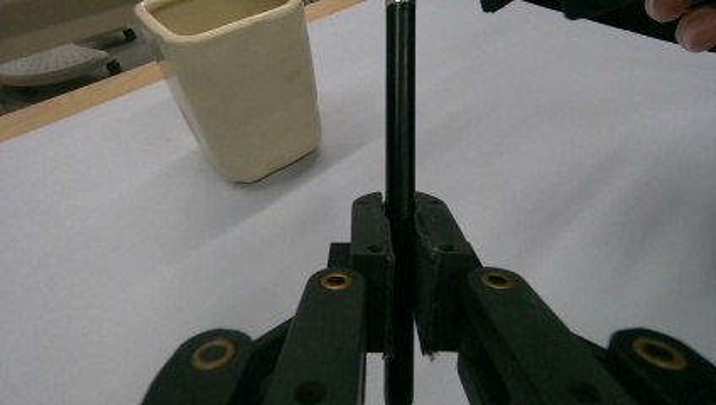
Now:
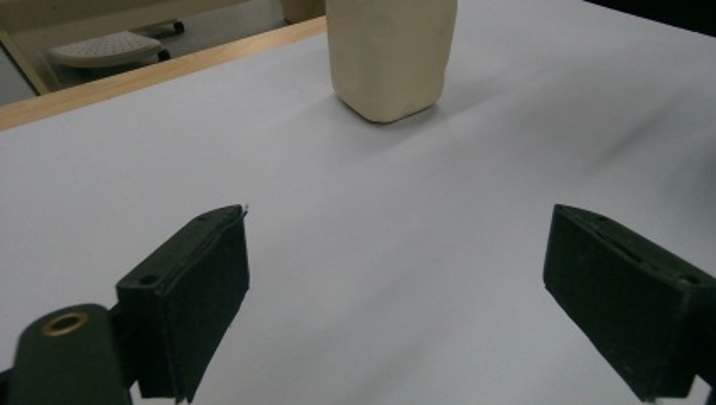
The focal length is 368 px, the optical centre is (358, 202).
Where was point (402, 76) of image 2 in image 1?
[250, 134]
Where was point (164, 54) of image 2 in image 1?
[114, 66]
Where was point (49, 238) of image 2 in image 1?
out of view
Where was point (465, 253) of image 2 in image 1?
hidden
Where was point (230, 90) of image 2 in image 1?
[87, 147]
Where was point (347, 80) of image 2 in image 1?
[197, 137]
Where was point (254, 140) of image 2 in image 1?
[95, 217]
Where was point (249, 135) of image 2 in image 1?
[91, 210]
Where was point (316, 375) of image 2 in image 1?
out of view
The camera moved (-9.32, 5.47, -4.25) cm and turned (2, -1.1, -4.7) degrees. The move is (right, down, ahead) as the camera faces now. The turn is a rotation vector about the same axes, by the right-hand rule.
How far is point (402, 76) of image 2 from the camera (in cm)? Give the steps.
In image 1: (250, 134)
Lens distortion: small
With the camera's turn undone = (250, 134) rotated by (-2, 1.1, 4.7) degrees = (264, 139)
Shift in x = 264 - 402 = -138 px
Pixels from centre = 264 - 358 = -94 px
Depth = (focal length * move right - pixels from centre * move ahead) / shift = (368 * (-9.32) - (-94) * (-4.25)) / (-138) = (-3429.76 - 399.5) / (-138) = -3829.26 / (-138) = 27.7 cm
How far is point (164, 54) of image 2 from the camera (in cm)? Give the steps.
In image 1: (114, 66)
Lens distortion: small
With the camera's turn undone = (114, 66) rotated by (-2, 1.1, 4.7) degrees = (138, 63)
Shift in x = 138 - 164 = -26 px
Pixels from centre = 138 - 358 = -220 px
Depth = (focal length * move right - pixels from centre * move ahead) / shift = (368 * (-9.32) - (-220) * (-4.25)) / (-26) = (-3429.76 - 935) / (-26) = -4364.76 / (-26) = 167.9 cm
